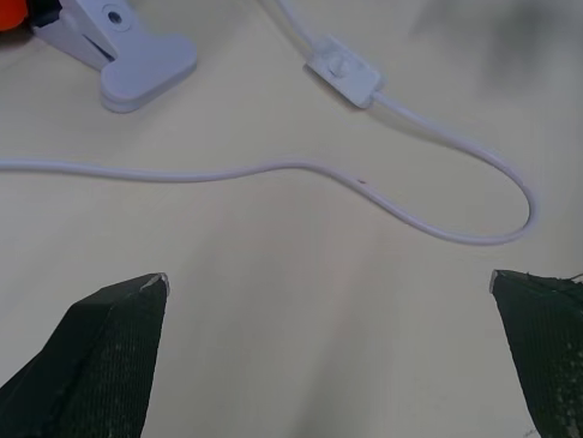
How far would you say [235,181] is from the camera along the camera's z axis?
0.258m

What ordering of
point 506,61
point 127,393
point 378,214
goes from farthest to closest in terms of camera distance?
point 506,61, point 378,214, point 127,393

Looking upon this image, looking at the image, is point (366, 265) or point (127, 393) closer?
point (127, 393)

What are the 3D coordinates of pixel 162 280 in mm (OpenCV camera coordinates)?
(-28, 13, 102)

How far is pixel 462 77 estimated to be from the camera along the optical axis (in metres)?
0.355

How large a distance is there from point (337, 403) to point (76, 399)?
14.9 centimetres

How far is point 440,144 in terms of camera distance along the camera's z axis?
1.000ft

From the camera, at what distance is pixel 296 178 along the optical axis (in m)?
0.267

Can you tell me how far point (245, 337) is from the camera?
0.203 metres

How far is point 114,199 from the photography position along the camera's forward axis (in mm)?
237

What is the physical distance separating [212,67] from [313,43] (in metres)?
0.080

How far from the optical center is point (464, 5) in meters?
0.427

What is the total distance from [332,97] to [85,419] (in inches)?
11.02

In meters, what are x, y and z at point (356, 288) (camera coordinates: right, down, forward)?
(0.032, 0.034, 0.229)

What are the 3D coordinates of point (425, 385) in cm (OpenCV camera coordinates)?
(5.8, 7.3, 20.3)

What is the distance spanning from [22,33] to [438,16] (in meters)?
0.316

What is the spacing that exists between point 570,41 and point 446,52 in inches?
5.10

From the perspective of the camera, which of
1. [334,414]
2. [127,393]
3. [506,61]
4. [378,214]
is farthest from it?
[506,61]

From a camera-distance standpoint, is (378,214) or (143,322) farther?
(378,214)

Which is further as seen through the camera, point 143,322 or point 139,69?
point 139,69

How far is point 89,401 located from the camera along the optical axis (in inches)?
2.52

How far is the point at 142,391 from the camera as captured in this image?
0.085m

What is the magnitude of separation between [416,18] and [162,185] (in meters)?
0.271
